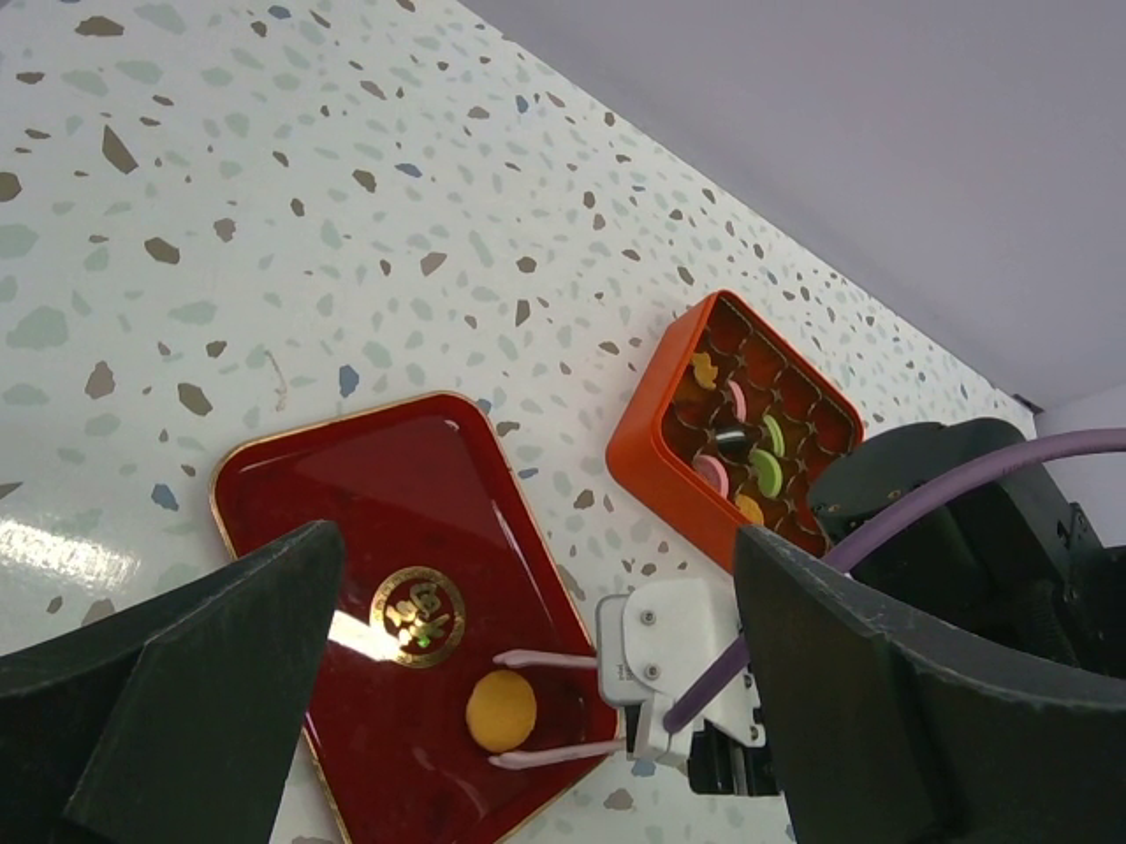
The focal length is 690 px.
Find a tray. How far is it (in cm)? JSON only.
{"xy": [671, 421], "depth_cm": 50.1}
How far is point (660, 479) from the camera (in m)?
0.473
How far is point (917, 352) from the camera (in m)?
0.824
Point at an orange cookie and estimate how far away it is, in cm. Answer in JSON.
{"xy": [502, 702], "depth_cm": 38.2}
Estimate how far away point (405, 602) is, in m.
0.382
